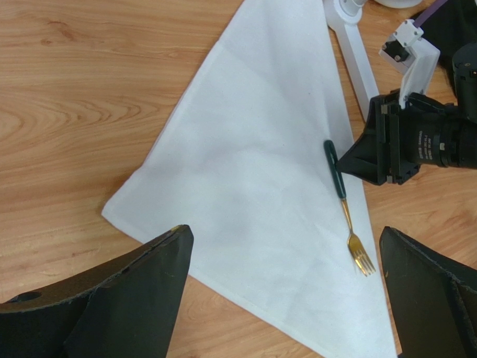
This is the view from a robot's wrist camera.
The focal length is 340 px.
For alignment with the fork seen at (349, 212), the direction of travel is right.
In the gripper's forward direction, the gap from the tips to the fork seen at (349, 212) measures 20.5 cm.
